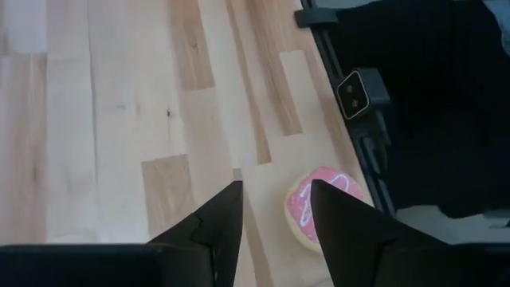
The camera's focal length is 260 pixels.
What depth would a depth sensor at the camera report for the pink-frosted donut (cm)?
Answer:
24.2 cm
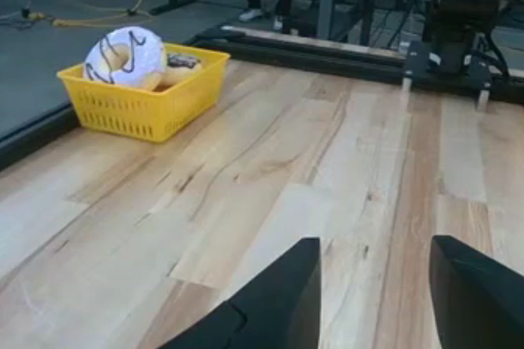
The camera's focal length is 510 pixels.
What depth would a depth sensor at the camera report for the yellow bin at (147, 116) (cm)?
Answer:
47.8 cm
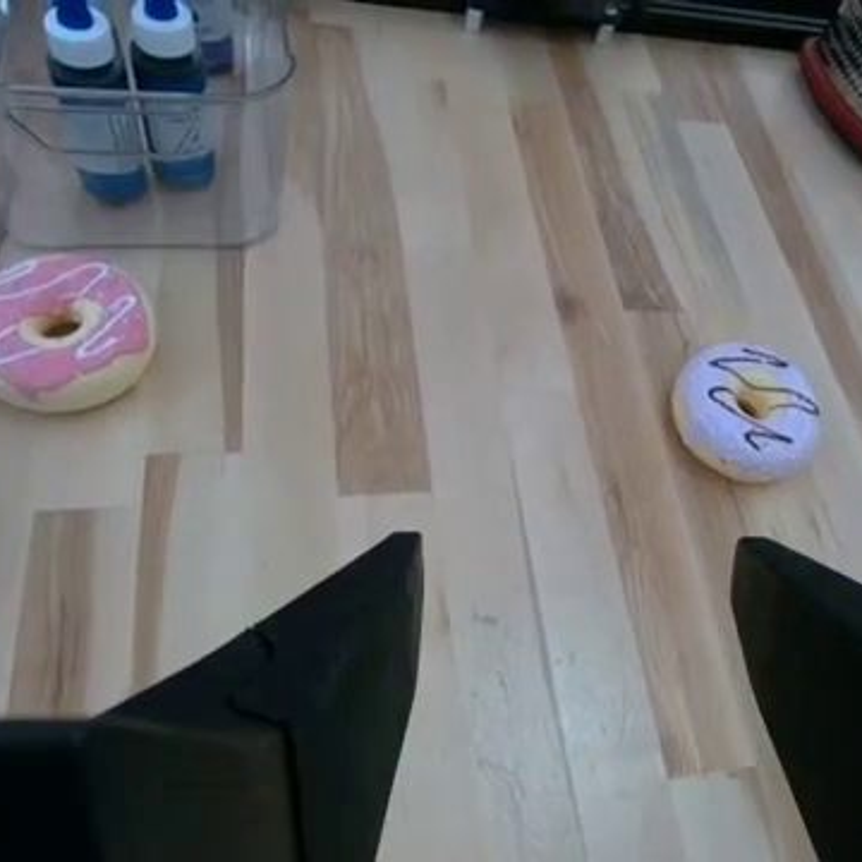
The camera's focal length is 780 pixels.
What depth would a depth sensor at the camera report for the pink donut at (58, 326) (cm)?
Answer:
37.2 cm
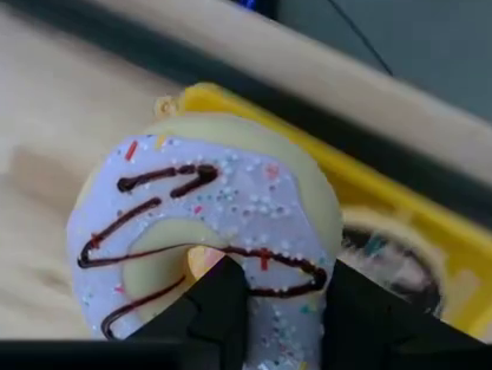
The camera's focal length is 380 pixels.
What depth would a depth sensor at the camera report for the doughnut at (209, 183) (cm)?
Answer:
8.5 cm
